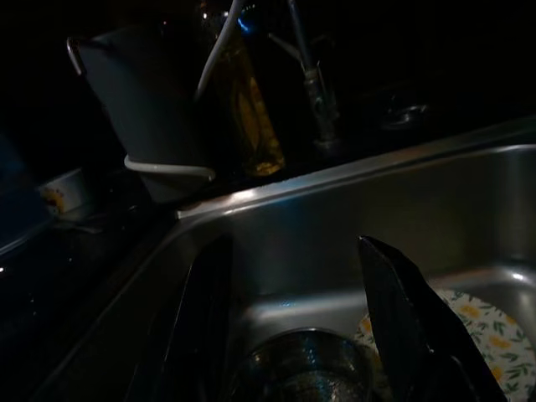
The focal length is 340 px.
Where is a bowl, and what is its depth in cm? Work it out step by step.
Pixel: (305, 365)
Endpoints: (238, 365), (369, 365)
Span in pixels = 369 − 238 = 131 px
Actual span ≈ 14.5 cm
Distance from the camera = focal length × actual span / span in pixels = 340 × 14.5 / 131 = 37.6 cm
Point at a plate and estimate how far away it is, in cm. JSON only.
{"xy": [493, 334], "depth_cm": 37.7}
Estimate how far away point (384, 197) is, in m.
0.434
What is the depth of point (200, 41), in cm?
43.6
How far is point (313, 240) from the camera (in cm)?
47.6
